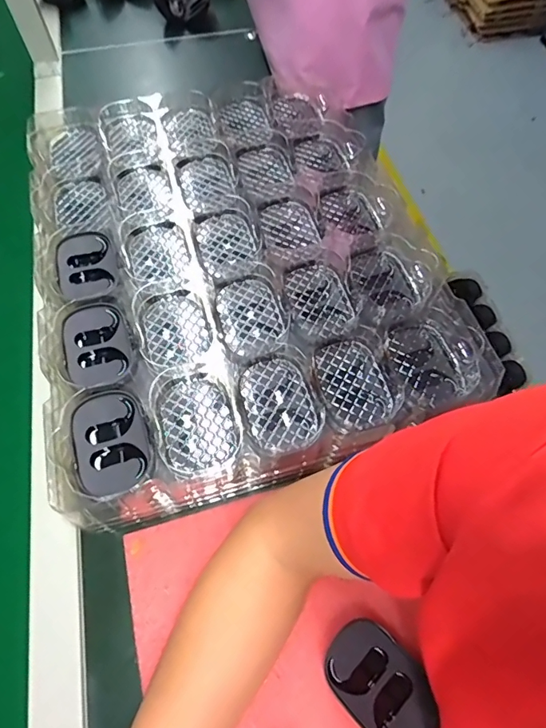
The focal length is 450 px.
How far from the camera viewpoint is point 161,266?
1.568 feet

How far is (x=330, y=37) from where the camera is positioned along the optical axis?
0.618m

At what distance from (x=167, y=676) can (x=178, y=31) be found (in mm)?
938

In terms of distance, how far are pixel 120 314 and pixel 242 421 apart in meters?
0.160

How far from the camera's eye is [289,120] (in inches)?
23.49

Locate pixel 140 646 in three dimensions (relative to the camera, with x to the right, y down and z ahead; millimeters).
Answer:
(-104, 221, 353)

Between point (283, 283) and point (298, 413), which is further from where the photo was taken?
point (283, 283)

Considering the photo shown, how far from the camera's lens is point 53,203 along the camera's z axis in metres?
0.509

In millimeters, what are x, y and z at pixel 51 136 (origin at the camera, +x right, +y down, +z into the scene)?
(-278, -286, 564)

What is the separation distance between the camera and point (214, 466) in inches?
14.92

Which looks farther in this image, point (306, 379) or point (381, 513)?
point (306, 379)

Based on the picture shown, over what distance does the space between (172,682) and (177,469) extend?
0.476ft

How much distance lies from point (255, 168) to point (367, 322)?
0.250 meters

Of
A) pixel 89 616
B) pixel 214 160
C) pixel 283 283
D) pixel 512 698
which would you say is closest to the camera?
pixel 512 698

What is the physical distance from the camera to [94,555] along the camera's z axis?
0.389m

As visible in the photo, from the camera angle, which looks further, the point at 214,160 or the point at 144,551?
the point at 214,160

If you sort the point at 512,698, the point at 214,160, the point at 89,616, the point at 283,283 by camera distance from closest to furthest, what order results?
the point at 512,698 < the point at 89,616 < the point at 283,283 < the point at 214,160

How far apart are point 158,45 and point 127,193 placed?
1.383 ft

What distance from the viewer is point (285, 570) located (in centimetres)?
31.5

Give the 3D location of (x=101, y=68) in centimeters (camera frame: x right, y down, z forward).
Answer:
(-28.9, -49.9, 76.0)

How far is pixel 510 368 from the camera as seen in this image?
0.930m

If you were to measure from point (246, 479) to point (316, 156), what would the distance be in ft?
1.347

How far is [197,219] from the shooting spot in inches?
20.11
